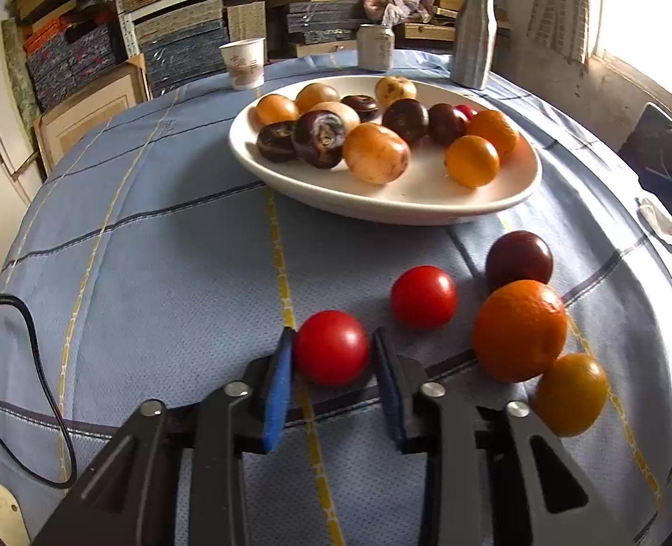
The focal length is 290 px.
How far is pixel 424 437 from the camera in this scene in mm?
65

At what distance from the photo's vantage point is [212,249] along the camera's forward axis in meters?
0.167

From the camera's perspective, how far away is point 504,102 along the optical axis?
0.348 meters

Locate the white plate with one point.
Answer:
[383, 200]

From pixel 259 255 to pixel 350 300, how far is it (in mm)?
61

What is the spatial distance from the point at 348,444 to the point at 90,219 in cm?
28.4

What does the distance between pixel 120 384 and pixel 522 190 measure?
0.257m

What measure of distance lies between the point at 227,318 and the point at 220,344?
15mm

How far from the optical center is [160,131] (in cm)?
30.0

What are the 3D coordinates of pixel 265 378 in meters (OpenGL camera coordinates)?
(-0.023, -0.035, -0.087)

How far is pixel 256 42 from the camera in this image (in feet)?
1.045

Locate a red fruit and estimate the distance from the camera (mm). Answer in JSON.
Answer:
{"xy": [330, 348], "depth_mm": 103}

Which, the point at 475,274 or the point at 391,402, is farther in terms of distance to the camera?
the point at 475,274

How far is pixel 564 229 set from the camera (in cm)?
17.4

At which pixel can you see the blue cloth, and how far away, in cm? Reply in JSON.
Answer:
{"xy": [160, 257], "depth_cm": 16.4}

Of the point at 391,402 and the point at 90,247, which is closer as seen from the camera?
the point at 391,402

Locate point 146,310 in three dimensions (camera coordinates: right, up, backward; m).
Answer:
(-0.111, -0.023, -0.141)

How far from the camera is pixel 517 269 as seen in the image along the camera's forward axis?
0.387 ft

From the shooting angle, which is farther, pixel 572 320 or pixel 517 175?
pixel 517 175

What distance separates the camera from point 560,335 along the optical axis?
8.7cm
